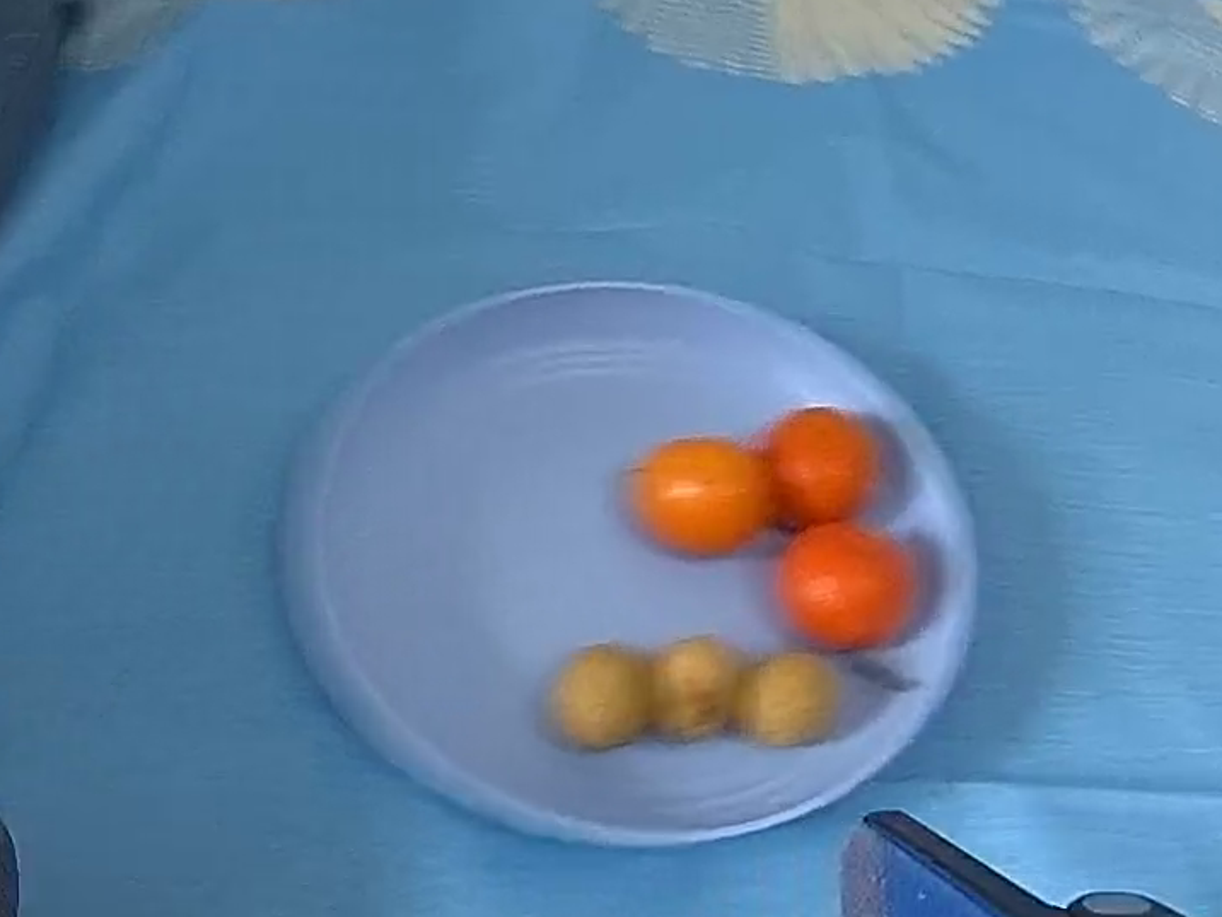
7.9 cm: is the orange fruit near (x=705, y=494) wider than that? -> No
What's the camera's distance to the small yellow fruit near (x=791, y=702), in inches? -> 13.0 in
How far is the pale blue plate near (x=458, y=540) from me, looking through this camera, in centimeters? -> 38.2 cm
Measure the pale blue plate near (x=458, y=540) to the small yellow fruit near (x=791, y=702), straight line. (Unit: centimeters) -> 11.1 cm
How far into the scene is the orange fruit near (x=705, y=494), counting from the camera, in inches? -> 14.4 in
